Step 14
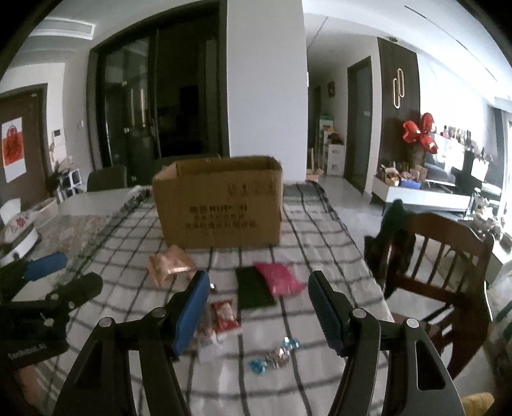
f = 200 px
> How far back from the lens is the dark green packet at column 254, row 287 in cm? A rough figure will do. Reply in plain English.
As far as I can tell, the dark green packet at column 254, row 287 is 28cm from the camera.
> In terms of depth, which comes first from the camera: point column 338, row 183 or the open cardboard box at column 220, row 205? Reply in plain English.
Checking point column 338, row 183 against the open cardboard box at column 220, row 205, the one with less depth is the open cardboard box at column 220, row 205.
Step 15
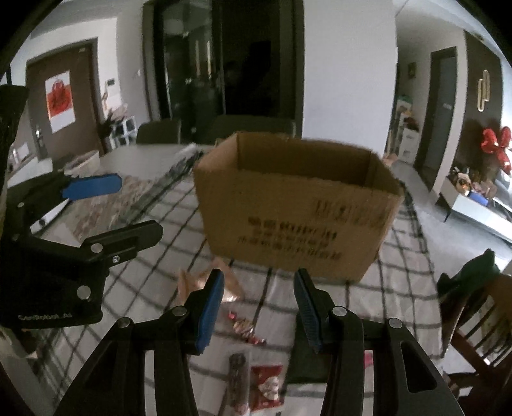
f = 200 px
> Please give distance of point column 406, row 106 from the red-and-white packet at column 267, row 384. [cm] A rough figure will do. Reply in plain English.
The distance from point column 406, row 106 to the red-and-white packet at column 267, row 384 is 419cm.
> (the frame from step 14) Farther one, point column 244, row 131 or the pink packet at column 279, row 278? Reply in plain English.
Of point column 244, row 131 and the pink packet at column 279, row 278, the camera is farther from point column 244, row 131.
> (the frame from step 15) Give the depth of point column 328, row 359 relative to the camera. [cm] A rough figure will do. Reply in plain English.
Point column 328, row 359 lies at roughly 17cm from the camera.
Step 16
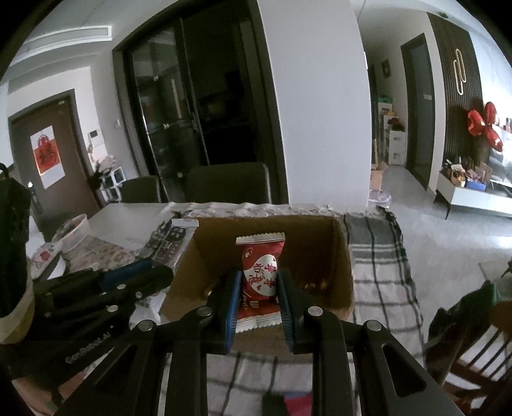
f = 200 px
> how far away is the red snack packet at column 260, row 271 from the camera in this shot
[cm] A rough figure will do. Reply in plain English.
The red snack packet at column 260, row 271 appears at a camera distance of 12cm.
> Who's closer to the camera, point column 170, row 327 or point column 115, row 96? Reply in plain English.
Point column 170, row 327 and point column 115, row 96 differ in depth, and the closer of them is point column 170, row 327.
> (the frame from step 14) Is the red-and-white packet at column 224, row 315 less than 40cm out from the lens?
yep
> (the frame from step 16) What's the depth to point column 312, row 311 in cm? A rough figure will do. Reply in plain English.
The scene depth at point column 312, row 311 is 7cm.
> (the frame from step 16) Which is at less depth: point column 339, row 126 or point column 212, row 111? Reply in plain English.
In the comparison between point column 339, row 126 and point column 212, row 111, the closer to the camera is point column 339, row 126.
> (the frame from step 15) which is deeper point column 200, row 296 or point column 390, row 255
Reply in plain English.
Comparing point column 200, row 296 with point column 390, row 255, the object at greater depth is point column 390, row 255.
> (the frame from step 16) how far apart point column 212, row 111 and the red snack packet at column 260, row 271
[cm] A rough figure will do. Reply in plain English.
distance from point column 212, row 111 to the red snack packet at column 260, row 271 is roughly 159cm
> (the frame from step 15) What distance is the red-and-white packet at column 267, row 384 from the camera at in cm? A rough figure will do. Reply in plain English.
The red-and-white packet at column 267, row 384 appears at a camera distance of 14cm.
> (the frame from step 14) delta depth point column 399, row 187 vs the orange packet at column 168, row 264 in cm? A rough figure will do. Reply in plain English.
The distance from the camera to point column 399, row 187 exceeds that to the orange packet at column 168, row 264 by 150cm.
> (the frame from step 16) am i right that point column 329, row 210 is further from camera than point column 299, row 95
nope
